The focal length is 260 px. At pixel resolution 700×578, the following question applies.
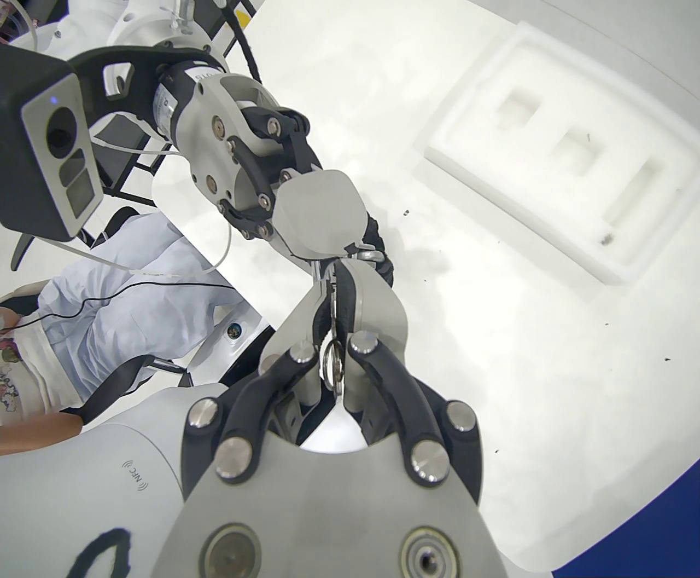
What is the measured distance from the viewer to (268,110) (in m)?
0.13

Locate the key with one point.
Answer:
[334, 301]

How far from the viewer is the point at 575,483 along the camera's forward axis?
0.33m

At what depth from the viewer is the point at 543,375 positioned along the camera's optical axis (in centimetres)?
35.0

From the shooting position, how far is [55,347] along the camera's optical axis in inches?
22.89

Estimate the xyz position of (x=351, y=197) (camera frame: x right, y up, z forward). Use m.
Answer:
(0.005, 0.047, 0.149)

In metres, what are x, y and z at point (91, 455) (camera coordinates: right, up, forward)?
(-0.288, -0.203, 0.277)

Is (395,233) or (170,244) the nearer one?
(395,233)

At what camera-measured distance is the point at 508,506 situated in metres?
0.36

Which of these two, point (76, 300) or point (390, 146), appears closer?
point (390, 146)

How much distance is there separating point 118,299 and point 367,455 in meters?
0.80

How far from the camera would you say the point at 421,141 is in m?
0.39

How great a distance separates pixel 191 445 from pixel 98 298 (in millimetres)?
826

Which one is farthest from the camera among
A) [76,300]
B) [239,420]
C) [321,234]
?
[76,300]

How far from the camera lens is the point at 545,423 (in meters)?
0.35

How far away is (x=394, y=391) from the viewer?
0.07 metres

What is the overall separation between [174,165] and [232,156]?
50.0 centimetres

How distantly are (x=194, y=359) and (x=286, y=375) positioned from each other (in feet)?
2.99
